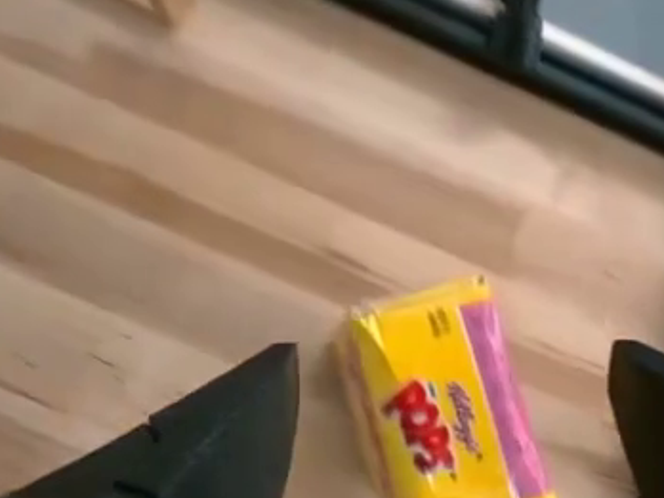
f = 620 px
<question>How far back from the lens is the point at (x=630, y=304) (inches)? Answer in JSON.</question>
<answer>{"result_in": 11.5}</answer>
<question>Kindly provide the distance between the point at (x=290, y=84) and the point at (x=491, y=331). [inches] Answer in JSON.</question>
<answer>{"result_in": 7.2}</answer>
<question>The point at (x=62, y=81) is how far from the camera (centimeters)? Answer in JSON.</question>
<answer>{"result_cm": 30.5}</answer>
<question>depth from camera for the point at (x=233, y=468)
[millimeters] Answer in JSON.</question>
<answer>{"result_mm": 76}</answer>
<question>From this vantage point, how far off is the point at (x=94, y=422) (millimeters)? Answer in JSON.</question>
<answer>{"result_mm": 273}</answer>
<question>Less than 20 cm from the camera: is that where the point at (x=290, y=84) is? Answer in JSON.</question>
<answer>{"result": false}</answer>
